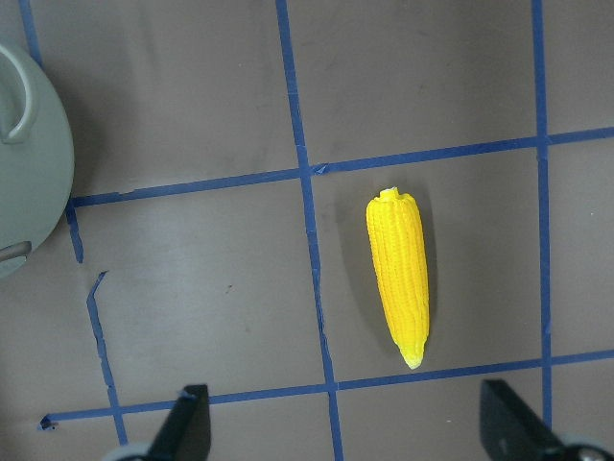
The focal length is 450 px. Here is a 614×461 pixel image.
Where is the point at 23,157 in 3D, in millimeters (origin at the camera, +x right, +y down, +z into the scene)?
(-228, -59, 355)

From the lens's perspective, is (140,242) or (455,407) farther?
(455,407)

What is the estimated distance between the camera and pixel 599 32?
0.42 meters

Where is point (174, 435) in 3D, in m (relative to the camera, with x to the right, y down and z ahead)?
(-0.034, 0.052, 0.114)

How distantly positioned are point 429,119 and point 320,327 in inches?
9.48

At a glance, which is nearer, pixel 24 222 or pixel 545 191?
pixel 24 222

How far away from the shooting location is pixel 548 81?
0.42 m

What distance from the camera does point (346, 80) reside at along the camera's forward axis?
428 millimetres

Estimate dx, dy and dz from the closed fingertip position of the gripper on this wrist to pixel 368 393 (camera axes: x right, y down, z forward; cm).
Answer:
(5.5, 12.1, 33.3)

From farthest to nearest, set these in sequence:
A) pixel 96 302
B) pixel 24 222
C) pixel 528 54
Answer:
pixel 96 302 > pixel 528 54 > pixel 24 222

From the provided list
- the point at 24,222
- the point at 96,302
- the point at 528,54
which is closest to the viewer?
the point at 24,222

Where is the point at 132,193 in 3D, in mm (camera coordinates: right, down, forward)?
(-178, -39, 451)

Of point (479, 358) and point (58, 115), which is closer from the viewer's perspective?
point (58, 115)

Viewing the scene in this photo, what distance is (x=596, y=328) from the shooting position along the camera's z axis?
476mm

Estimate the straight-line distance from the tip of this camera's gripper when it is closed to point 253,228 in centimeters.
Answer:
31.1

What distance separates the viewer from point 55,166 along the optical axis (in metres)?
0.39

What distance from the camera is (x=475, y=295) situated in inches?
18.49

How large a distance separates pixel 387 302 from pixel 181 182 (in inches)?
9.32

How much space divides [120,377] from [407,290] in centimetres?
32.8

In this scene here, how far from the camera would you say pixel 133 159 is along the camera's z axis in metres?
0.45

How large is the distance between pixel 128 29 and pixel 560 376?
57.3cm

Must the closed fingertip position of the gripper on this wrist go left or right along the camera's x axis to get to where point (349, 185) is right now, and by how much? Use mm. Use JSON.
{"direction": "right", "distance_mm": 29}

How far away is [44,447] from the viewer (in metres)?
0.51

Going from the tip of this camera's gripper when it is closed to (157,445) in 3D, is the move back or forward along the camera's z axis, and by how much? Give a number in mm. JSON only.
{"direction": "back", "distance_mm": 49}

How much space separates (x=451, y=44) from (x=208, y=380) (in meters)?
0.43

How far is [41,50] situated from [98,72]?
5.7cm

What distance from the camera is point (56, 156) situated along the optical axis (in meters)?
0.39
